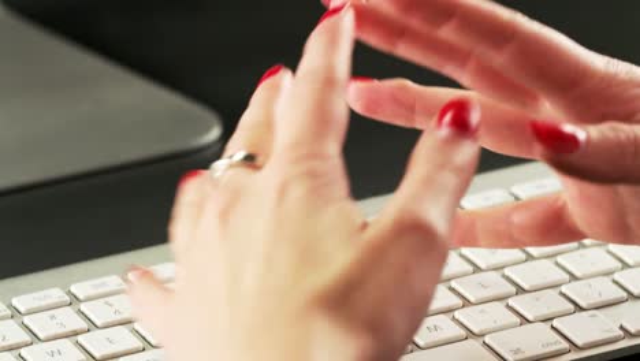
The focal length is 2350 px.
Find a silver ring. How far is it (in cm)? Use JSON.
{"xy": [234, 163], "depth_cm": 68.2}
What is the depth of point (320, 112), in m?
0.655
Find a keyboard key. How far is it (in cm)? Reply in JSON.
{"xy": [588, 330], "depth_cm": 74.5}
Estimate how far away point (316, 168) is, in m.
0.645
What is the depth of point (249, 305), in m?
0.634
